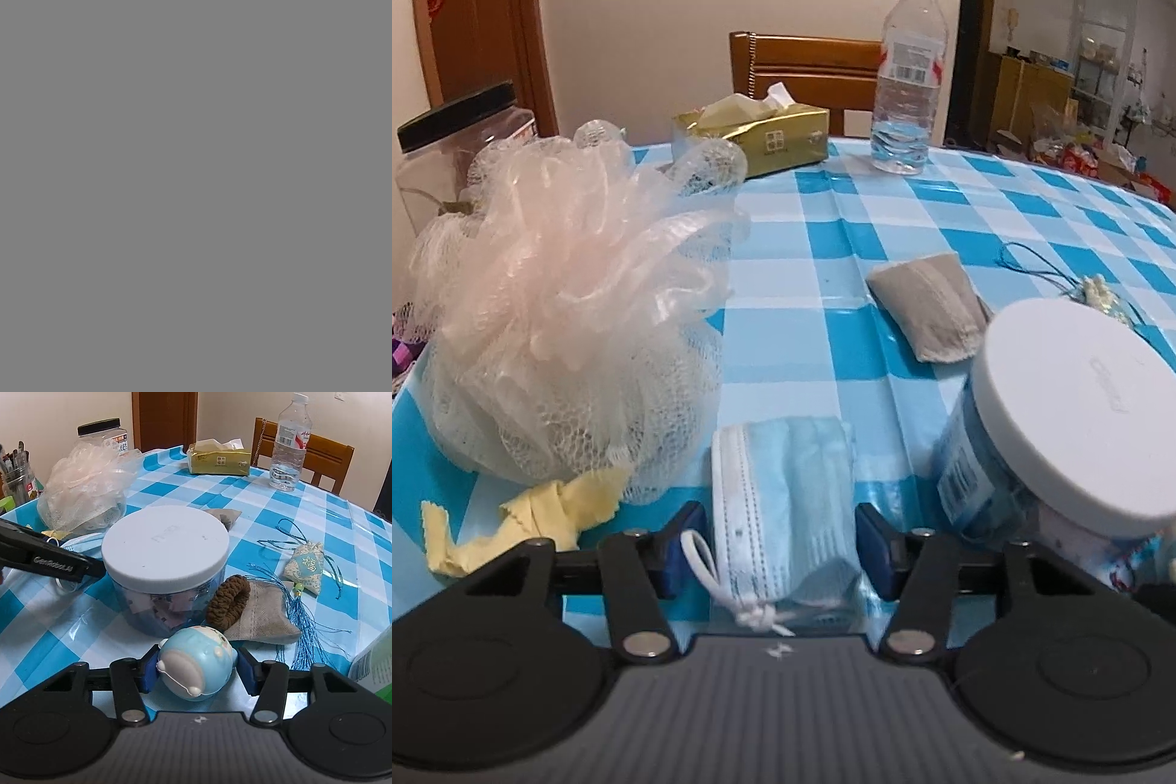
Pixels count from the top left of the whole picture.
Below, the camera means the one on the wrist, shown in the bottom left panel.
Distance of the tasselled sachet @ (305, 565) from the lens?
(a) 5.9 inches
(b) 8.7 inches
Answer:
b
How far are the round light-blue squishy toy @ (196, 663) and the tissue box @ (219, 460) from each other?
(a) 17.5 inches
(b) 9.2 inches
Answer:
a
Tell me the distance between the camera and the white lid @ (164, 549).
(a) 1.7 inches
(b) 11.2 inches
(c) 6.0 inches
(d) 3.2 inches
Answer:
c
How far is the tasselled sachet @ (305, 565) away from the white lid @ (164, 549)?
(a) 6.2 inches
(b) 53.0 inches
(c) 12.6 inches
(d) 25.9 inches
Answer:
a
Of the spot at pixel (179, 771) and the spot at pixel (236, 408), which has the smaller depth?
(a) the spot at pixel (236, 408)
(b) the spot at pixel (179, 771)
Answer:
b
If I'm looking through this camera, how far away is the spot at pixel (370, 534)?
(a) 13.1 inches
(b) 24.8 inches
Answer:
a
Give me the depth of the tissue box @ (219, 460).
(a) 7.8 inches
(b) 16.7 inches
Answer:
b
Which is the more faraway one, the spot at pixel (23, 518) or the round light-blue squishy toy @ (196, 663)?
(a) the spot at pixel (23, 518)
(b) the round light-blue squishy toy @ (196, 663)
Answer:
a
